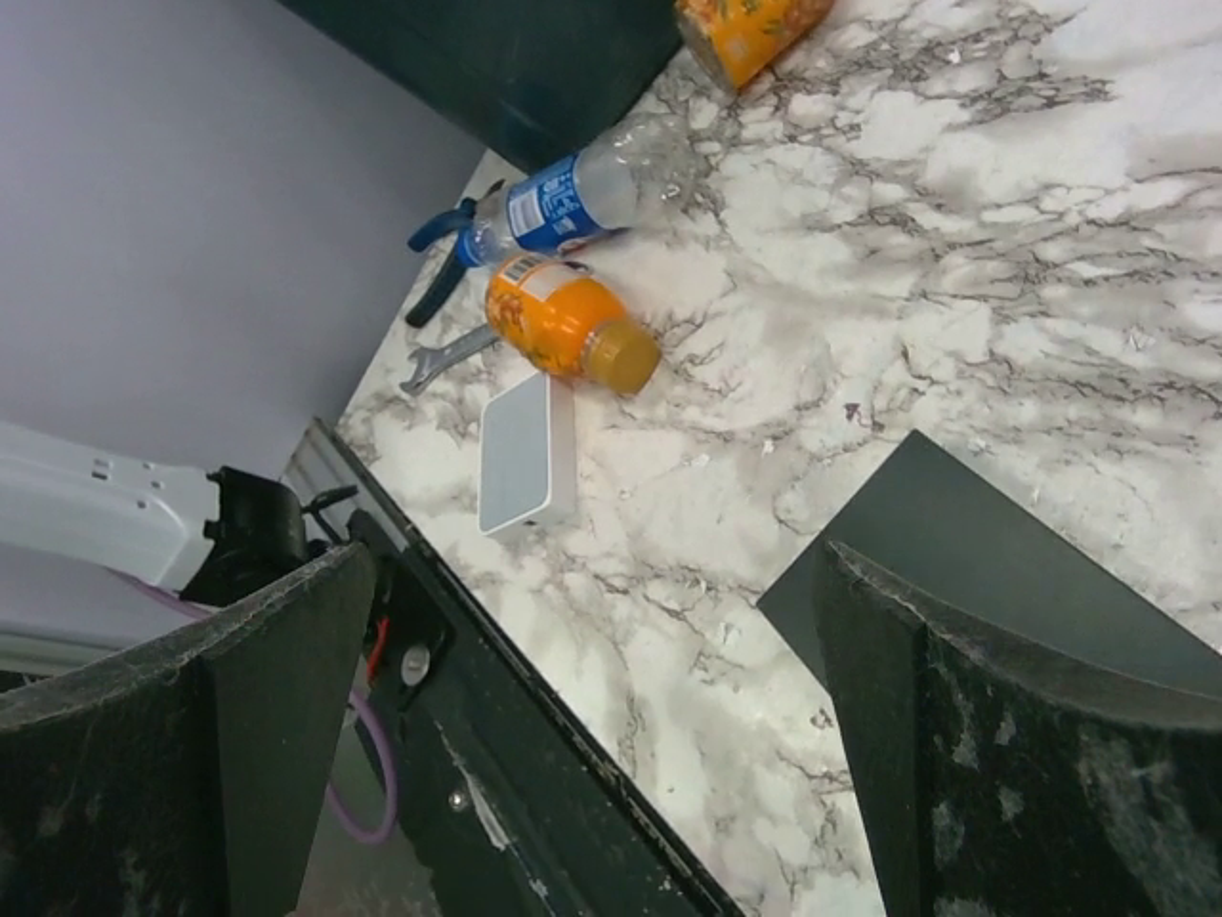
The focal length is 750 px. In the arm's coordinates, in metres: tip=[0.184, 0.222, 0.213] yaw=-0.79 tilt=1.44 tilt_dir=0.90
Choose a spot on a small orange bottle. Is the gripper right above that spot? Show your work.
Small orange bottle: pixel (569, 325)
Going straight down, the gripper lands at: (952, 714)
Gap right in the image: about -0.149 m
Gap up in the image: about 0.235 m
Image right, in the arm's axes = (cos(yaw), sin(yaw)) = (cos(-0.79), sin(-0.79)) = (0.704, -0.710)
Image up, in the arm's axes = (-sin(yaw), cos(yaw)) = (0.710, 0.704)
Move = gap right * image right + gap up * image up = -0.149 * (0.704, -0.710) + 0.235 * (0.710, 0.704) = (0.062, 0.271) m
Goal = tip + move = (0.184, 0.222) + (0.062, 0.271) = (0.246, 0.493) m
Length of the move = sqrt(0.062^2 + 0.271^2) = 0.278 m
Lined up (within 0.02 m)? 0.278 >= 0.02, so no
